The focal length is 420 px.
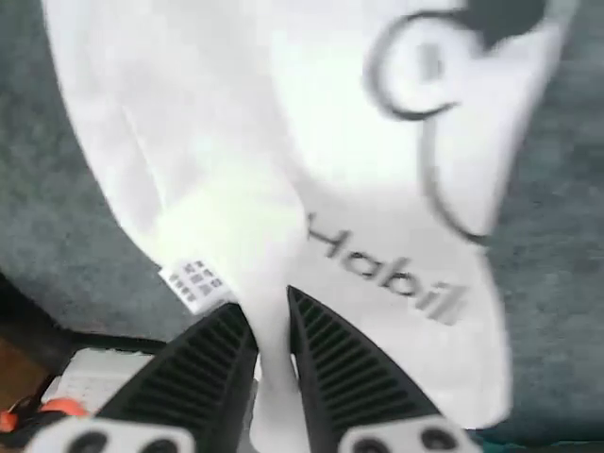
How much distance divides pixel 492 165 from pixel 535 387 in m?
0.13

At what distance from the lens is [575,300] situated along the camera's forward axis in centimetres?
17.6

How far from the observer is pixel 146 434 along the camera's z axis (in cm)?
7.1

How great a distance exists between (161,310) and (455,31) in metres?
0.18

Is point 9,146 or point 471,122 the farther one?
point 9,146

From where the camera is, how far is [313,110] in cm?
13.6

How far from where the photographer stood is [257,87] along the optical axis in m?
0.14

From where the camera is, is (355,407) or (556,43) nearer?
(355,407)

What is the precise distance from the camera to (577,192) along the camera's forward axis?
14.7cm

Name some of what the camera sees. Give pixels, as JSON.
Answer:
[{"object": "small woven label", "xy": [193, 281]}]

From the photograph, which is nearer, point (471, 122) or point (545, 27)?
point (545, 27)

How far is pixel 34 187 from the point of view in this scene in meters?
0.18

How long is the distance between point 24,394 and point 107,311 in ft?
0.32

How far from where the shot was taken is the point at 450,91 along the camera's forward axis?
0.13 m

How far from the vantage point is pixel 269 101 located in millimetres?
135

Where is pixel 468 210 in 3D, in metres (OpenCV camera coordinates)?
(0.057, -0.006, 0.155)

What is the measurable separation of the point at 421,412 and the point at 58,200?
16.6cm

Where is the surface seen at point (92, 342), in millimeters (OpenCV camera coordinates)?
(-121, 63, 236)
